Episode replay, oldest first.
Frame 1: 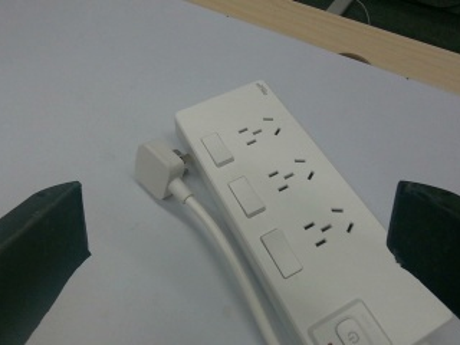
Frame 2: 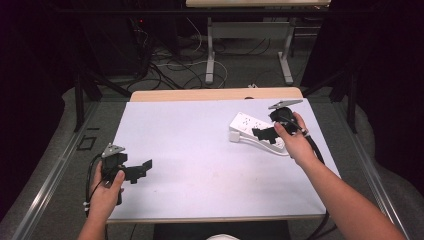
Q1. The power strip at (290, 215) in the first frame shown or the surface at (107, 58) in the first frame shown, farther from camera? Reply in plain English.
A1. The surface at (107, 58) in the first frame shown is deeper.

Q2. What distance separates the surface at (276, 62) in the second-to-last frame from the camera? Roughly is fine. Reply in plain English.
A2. 32 centimetres or so.

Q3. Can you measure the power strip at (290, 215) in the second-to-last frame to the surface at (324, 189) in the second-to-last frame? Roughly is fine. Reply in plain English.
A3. Roughly 3 centimetres in a straight line.

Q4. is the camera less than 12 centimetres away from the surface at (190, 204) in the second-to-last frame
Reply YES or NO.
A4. NO

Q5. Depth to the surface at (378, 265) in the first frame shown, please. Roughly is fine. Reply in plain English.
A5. 20 centimetres, roughly.

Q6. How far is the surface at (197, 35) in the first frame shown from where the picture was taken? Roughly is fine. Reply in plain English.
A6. The surface at (197, 35) in the first frame shown sits about 34 centimetres away.

